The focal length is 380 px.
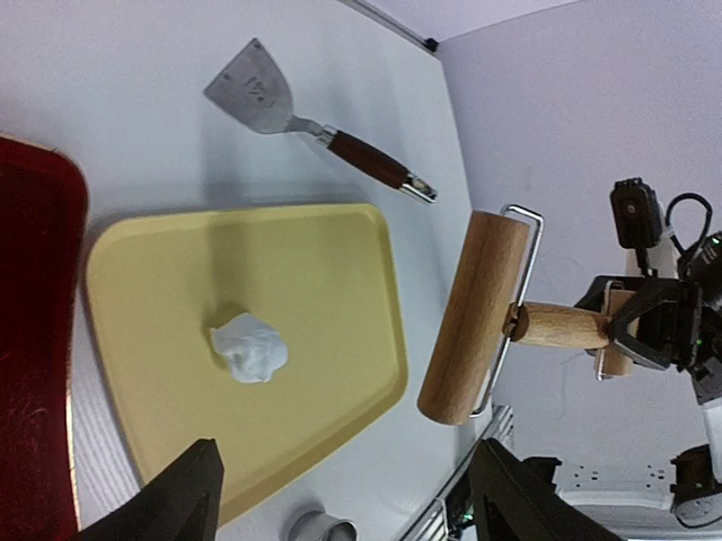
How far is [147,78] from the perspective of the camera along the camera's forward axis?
224 mm

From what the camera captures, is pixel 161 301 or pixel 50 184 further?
pixel 161 301

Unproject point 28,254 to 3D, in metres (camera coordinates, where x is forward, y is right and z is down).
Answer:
(0.160, -0.178, -0.005)

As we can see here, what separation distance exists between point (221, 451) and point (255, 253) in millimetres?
153

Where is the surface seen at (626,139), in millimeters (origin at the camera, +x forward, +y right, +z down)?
(502, 456, -206)

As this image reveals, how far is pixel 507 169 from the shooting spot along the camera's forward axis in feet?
2.093

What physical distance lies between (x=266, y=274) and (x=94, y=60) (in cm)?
20.8

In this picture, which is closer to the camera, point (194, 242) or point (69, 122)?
point (69, 122)

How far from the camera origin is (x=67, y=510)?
14.5 cm

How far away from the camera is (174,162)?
0.242 meters

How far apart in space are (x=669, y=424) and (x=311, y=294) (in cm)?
70.0

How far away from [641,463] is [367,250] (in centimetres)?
69.9

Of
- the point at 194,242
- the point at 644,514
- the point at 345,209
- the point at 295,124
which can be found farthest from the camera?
the point at 644,514

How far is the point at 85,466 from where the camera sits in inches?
6.73

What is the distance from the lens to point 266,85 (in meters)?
0.312

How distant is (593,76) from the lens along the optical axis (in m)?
0.513

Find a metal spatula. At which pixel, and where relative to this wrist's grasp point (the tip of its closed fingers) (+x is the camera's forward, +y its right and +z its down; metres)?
(265, 91), offset (0.216, -0.076, -0.203)

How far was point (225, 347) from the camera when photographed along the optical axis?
0.240 m
